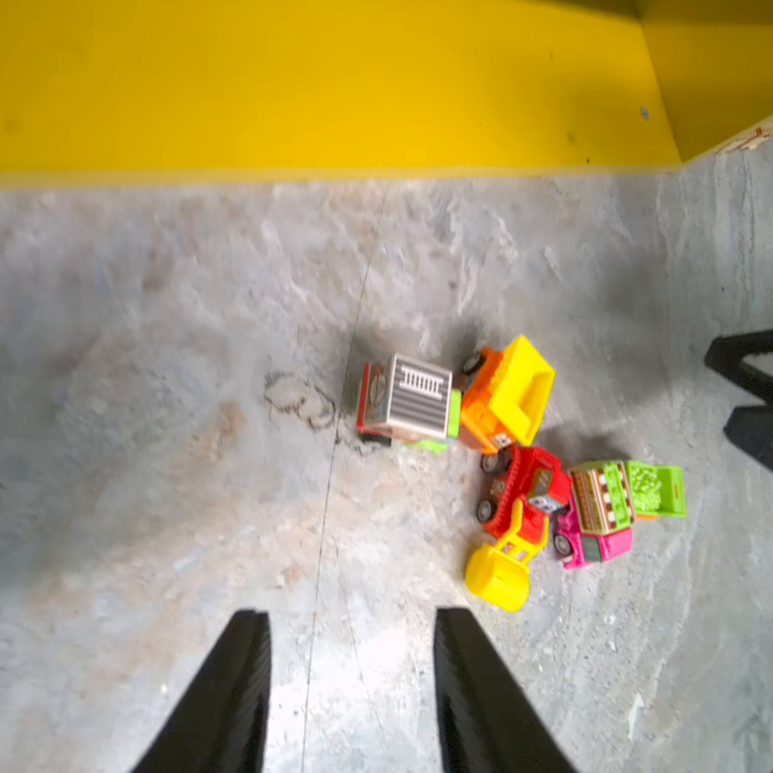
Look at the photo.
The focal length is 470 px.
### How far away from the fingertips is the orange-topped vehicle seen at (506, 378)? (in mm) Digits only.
140

